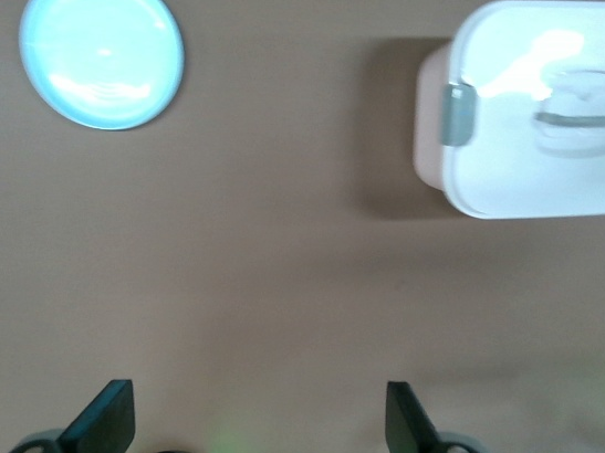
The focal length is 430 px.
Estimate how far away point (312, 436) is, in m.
0.732
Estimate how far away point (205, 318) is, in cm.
64.9
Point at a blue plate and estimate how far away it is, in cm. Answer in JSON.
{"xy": [102, 51], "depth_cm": 53.4}
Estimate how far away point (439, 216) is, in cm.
66.5
